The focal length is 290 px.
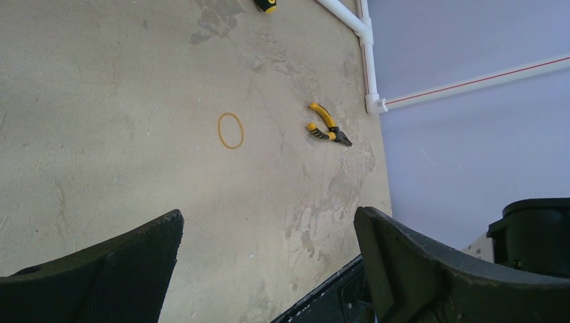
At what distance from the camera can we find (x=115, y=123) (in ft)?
0.86

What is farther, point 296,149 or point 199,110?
point 296,149

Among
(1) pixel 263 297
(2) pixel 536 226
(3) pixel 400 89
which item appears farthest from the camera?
(3) pixel 400 89

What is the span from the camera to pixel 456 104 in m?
0.72

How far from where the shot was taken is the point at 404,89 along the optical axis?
2.632 ft

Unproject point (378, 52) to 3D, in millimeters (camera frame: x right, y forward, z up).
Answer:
(259, 842, 325)

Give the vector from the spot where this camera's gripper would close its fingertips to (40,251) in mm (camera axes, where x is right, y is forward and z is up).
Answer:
(-177, 64, -40)

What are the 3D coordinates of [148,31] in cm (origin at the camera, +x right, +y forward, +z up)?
(-14.6, 29.4, 13.6)

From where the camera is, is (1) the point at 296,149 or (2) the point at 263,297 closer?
(2) the point at 263,297

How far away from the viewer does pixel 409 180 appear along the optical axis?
807 mm

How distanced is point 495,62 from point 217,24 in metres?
0.65

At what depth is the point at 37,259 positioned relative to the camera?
210mm

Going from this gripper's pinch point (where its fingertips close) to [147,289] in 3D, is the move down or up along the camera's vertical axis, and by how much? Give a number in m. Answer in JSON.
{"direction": "down", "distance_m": 0.020}

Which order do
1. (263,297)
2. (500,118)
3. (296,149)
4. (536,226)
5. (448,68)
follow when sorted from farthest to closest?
(448,68)
(500,118)
(296,149)
(263,297)
(536,226)

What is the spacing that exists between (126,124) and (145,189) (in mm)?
64

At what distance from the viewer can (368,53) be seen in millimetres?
713

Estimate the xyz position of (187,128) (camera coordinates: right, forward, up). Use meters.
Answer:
(-0.113, 0.319, 0.039)

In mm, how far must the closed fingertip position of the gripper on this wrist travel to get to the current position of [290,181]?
304

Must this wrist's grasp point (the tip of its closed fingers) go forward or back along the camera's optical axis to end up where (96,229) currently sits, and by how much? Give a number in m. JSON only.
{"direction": "forward", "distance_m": 0.093}

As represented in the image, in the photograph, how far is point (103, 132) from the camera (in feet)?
0.83

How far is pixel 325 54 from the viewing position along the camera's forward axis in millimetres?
584

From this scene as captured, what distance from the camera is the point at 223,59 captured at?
37.0 cm

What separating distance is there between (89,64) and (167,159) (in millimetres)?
106

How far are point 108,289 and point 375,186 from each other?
691 millimetres

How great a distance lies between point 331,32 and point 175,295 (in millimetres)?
561

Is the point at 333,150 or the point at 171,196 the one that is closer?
the point at 171,196

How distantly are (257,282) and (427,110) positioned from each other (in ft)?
2.11
